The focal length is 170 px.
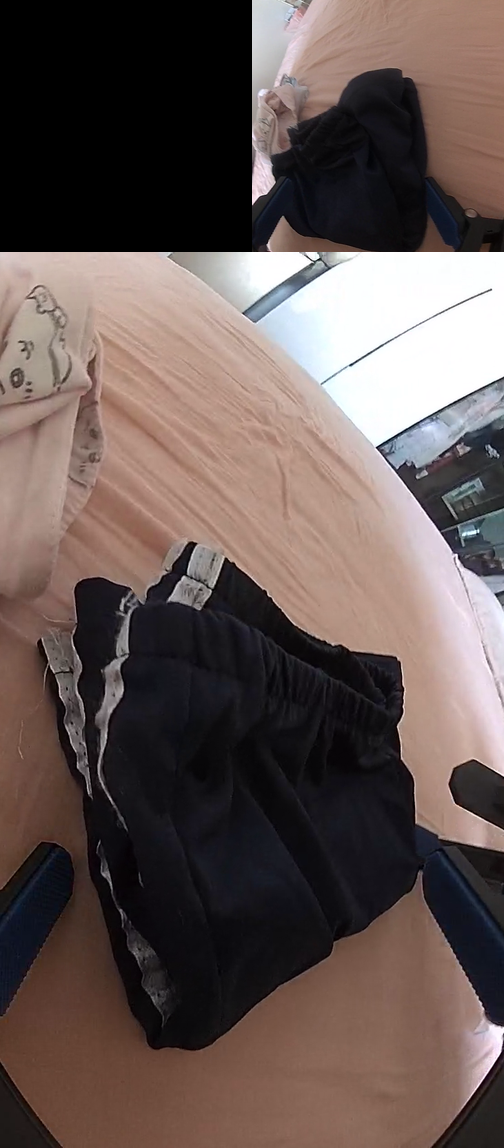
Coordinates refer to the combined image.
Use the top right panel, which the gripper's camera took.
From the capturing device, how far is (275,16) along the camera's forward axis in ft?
4.548

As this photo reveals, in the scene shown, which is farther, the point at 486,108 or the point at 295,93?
the point at 295,93

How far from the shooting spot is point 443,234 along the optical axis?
2.90 inches

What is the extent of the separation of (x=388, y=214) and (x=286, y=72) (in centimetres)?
69.4

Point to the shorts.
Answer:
(365, 173)

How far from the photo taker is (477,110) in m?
0.111

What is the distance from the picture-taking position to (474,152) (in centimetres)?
10.6

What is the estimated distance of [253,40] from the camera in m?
1.270

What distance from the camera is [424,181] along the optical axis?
117 millimetres

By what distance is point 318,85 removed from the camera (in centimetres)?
32.1

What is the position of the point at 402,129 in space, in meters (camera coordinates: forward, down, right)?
(0.134, 0.003, 0.020)

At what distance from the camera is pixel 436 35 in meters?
0.150

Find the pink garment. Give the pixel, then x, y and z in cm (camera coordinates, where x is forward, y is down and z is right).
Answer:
[274, 122], at (26.8, -0.9, -19.6)

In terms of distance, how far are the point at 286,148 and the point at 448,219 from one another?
0.288 meters

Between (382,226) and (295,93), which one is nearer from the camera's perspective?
(382,226)

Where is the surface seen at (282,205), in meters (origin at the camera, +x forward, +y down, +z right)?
(0.086, 0.053, -0.062)

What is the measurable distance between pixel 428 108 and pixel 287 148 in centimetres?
25.6

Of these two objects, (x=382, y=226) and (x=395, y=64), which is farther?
(x=395, y=64)

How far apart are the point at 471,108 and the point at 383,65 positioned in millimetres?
121
